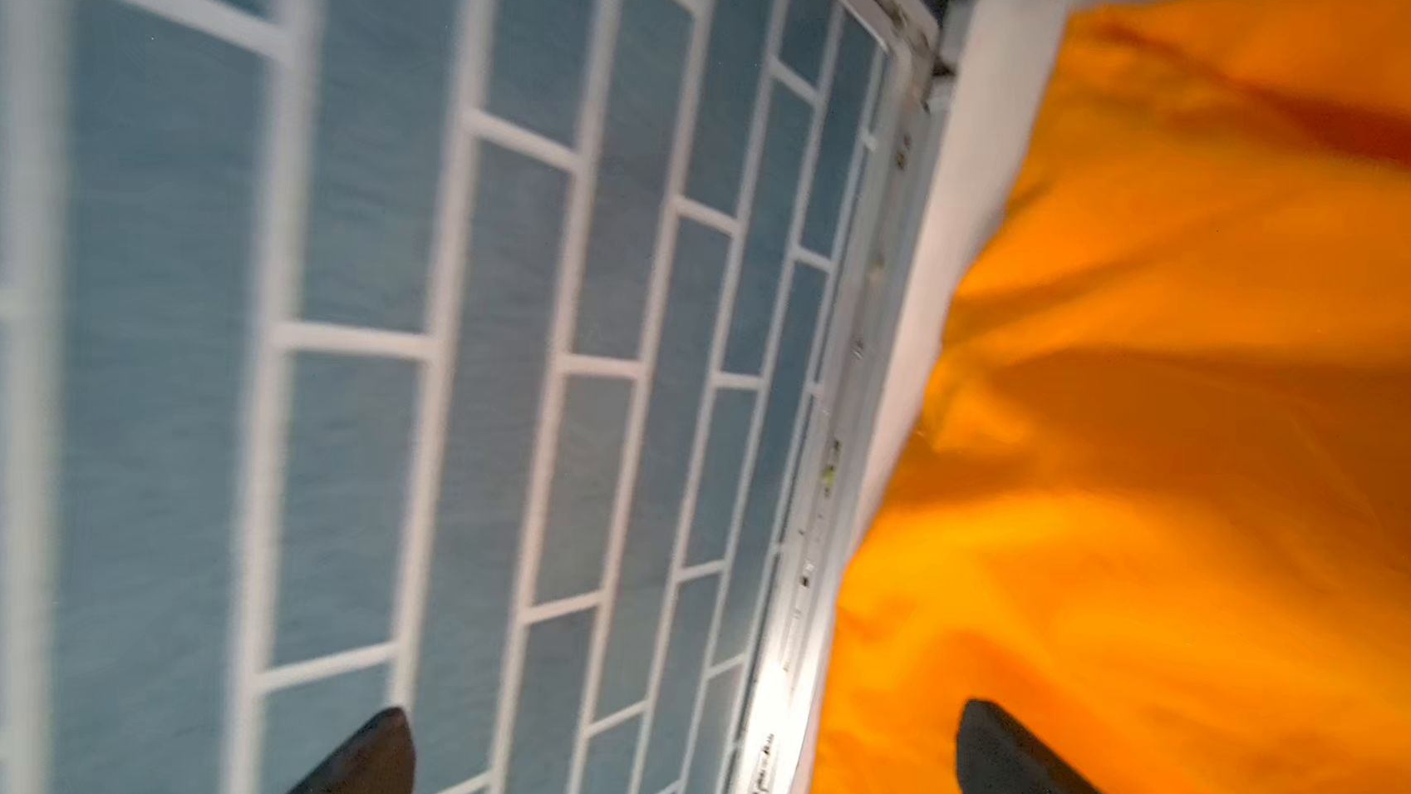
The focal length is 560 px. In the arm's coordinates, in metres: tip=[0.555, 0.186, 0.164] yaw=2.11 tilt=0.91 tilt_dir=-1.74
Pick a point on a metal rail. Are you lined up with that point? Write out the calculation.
Metal rail: at (822, 510)
Where the gripper would land, going straight down: (969, 572)
Offset right in the image ≈ -0.106 m
Offset up in the image ≈ 0.006 m
Image right, in the arm's axes = (cos(yaw), sin(yaw)) = (cos(2.11), sin(2.11)) = (-0.513, 0.858)
Image up, in the arm's axes = (-sin(yaw), cos(yaw)) = (-0.858, -0.513)
Move = offset right · image right + offset up · image up = -0.106 · (-0.513, 0.858) + 0.006 · (-0.858, -0.513) = (0.049, -0.094) m
Goal = tip + move = (0.555, 0.186) + (0.049, -0.094) = (0.604, 0.092) m
Distance to move = √(0.049² + (-0.094)²) = 0.106 m
Lined up (within 0.02 m)? 0.106 ≥ 0.02, so no
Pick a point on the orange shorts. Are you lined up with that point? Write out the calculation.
Orange shorts: at (1200, 380)
Where the gripper would land, going straight down: (969, 572)
Offset right in the image ≈ 0.065 m
Offset up in the image ≈ 0.059 m
Image right, in the arm's axes = (cos(yaw), sin(yaw)) = (cos(2.11), sin(2.11)) = (-0.513, 0.858)
Image up, in the arm's axes = (-sin(yaw), cos(yaw)) = (-0.858, -0.513)
Move = offset right · image right + offset up · image up = 0.065 · (-0.513, 0.858) + 0.059 · (-0.858, -0.513) = (-0.084, 0.026) m
Goal = tip + move = (0.555, 0.186) + (-0.084, 0.026) = (0.471, 0.212) m
Distance to move = √((-0.084)² + 0.026²) = 0.088 m
Lined up (within 0.02 m)? 0.088 ≥ 0.02, so no
